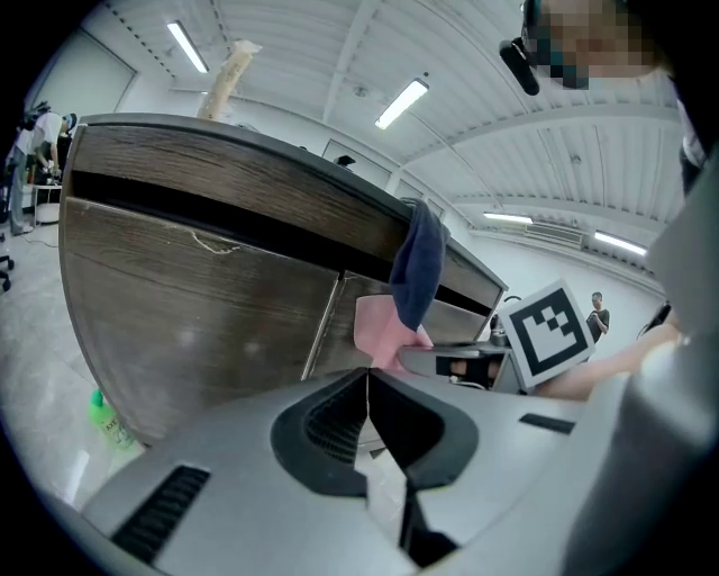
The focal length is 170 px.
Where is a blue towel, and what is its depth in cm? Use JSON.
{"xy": [416, 275], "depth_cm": 15.5}
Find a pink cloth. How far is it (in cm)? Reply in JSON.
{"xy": [380, 333], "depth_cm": 21.8}
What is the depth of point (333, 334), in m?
0.208
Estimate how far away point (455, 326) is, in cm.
30.7
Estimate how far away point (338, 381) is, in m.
0.081
